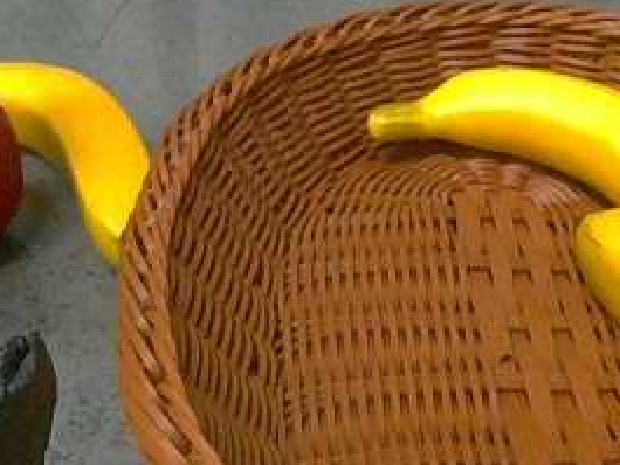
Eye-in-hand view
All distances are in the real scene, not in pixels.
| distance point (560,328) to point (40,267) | 200 millimetres |
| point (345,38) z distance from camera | 400 millimetres |
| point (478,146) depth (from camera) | 404 millimetres |
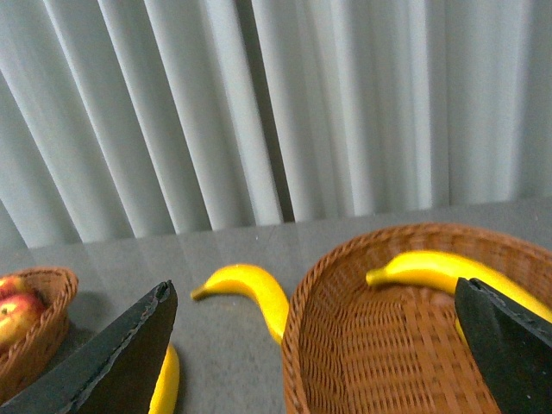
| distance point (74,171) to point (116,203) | 103 millimetres |
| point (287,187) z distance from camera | 655 millimetres |
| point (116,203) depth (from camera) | 751 millimetres |
